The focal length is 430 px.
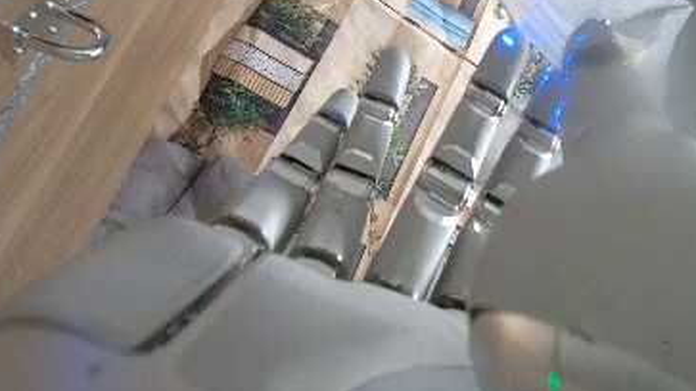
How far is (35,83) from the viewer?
1.275 feet

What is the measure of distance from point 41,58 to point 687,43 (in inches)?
91.64

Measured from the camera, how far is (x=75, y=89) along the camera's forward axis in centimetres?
44.2

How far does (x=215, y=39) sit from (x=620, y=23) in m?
0.81

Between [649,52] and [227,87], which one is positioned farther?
[649,52]

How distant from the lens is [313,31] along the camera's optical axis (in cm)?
69.8

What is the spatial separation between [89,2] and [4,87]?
0.10 m

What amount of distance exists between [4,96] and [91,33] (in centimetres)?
10.4

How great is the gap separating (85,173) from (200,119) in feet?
0.56

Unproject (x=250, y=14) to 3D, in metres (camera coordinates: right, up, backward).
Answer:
(-0.147, 0.264, -0.696)

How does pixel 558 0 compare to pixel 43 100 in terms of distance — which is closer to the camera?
pixel 43 100

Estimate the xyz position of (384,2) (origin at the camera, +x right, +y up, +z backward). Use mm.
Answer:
(66, 305, -718)

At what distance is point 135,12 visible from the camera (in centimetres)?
47.9

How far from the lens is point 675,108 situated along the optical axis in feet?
5.46

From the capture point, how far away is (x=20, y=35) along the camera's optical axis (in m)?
0.29

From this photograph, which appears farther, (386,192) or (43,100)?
(386,192)

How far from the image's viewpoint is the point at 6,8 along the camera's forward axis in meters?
0.29

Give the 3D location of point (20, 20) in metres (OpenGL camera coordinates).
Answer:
(-0.191, 0.097, -0.288)

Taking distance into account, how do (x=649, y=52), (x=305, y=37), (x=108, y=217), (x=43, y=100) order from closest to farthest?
1. (x=43, y=100)
2. (x=108, y=217)
3. (x=305, y=37)
4. (x=649, y=52)

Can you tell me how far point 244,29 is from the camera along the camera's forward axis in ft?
2.25

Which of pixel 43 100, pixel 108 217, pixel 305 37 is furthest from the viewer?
pixel 305 37

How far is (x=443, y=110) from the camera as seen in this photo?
707 mm

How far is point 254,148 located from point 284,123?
0.186ft
